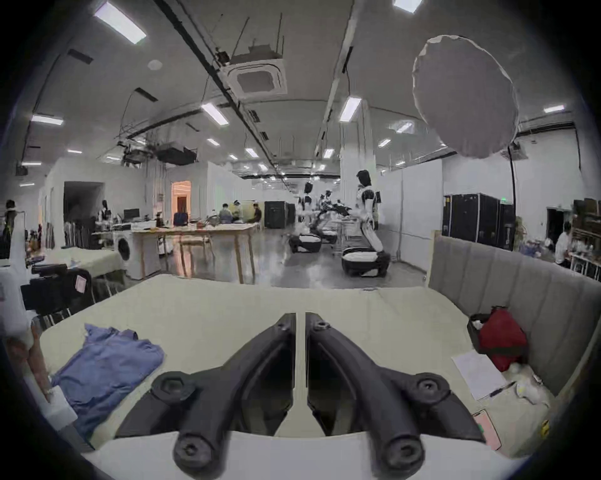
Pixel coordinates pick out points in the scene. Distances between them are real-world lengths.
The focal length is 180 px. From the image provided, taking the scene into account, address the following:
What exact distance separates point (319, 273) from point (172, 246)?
135.98 inches

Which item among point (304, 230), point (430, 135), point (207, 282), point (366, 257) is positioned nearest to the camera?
point (207, 282)

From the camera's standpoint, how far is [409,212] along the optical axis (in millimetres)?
2706

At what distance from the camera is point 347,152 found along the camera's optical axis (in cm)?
540.0

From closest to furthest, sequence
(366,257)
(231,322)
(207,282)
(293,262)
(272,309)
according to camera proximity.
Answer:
1. (231,322)
2. (272,309)
3. (207,282)
4. (366,257)
5. (293,262)

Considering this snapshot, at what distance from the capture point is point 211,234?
1.740 meters

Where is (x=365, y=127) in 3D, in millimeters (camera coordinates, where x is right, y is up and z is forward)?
(2265, 3916, 5116)

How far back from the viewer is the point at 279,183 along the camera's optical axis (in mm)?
8356

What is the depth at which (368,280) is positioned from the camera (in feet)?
7.500

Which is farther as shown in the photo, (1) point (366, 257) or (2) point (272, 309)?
(1) point (366, 257)

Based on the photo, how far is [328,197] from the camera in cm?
491.1

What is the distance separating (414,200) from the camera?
254.9 centimetres

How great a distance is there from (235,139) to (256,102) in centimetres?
265.8

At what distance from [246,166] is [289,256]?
21.055ft

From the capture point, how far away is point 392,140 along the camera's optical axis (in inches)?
275.30

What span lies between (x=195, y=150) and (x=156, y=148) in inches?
69.46

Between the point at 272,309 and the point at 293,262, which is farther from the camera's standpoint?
the point at 293,262

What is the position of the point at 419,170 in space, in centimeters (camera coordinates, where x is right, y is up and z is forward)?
(194.7, 114.3, 233.3)

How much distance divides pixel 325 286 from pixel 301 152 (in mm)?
8139

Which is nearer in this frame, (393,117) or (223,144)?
(393,117)

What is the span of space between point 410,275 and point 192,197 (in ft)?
24.842

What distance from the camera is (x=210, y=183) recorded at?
637.5 centimetres

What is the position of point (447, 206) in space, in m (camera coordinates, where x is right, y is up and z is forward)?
(3.556, 0.826, 3.305)
